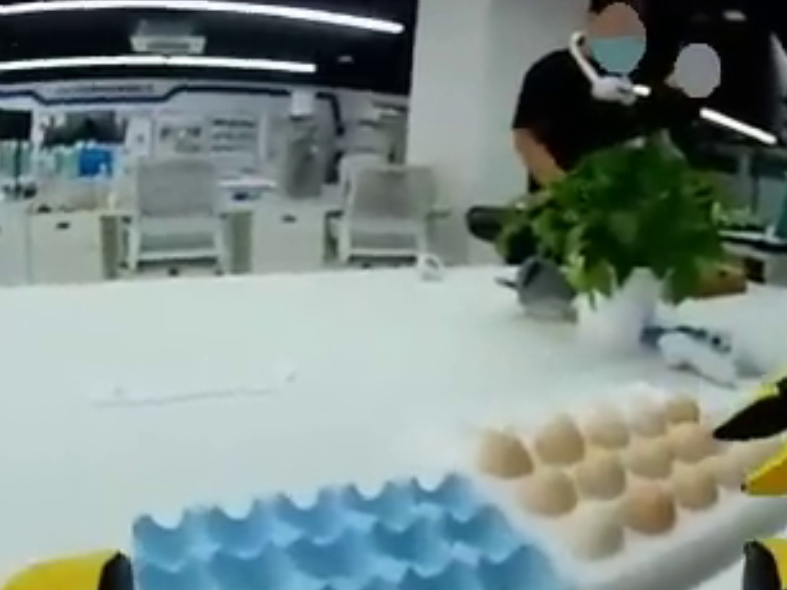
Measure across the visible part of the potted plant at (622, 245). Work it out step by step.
Physical span ≈ 25.4 cm
Edges: (578, 164), (655, 306)
Span in pixels = sqrt((655 - 578)^2 + (306 - 164)^2) = 162 px
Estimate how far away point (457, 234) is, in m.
3.469
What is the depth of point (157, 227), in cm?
243.1
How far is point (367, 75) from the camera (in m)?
5.997
